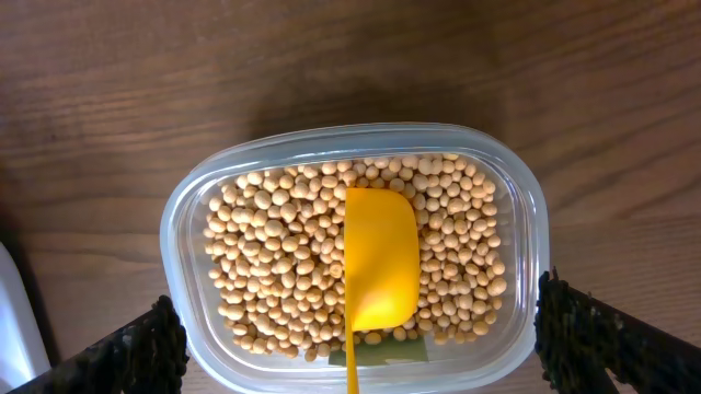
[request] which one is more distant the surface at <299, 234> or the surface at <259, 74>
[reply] The surface at <259, 74>.
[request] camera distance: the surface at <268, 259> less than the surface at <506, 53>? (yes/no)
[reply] Yes.
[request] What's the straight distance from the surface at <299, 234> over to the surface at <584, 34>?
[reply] 18.1cm.
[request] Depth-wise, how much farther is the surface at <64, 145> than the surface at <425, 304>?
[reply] 4.7cm.
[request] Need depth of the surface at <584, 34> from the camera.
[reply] 18.6cm.
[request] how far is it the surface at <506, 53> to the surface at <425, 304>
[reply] 14.0cm.
